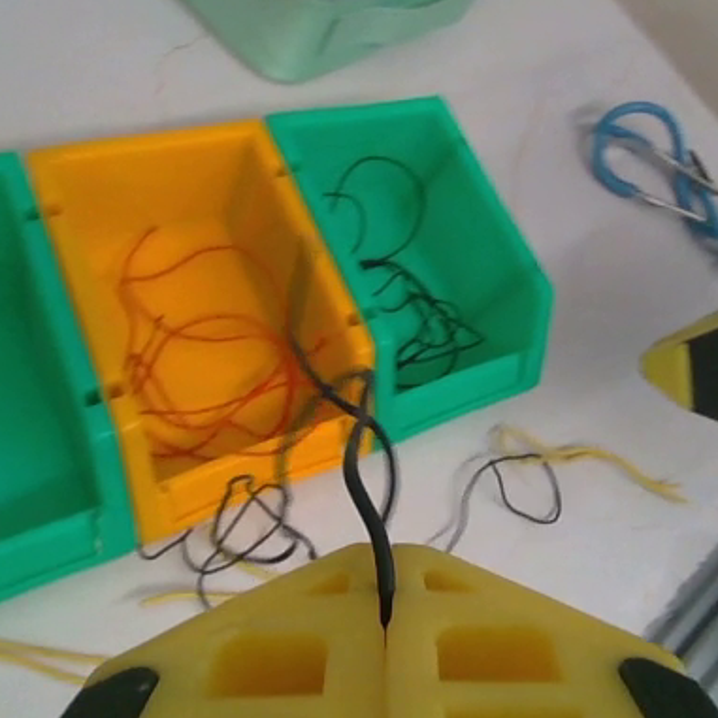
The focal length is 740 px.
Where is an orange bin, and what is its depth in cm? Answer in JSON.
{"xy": [196, 262], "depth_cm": 42.3}
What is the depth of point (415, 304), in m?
0.468
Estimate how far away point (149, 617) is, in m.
0.339
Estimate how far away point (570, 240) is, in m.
0.552
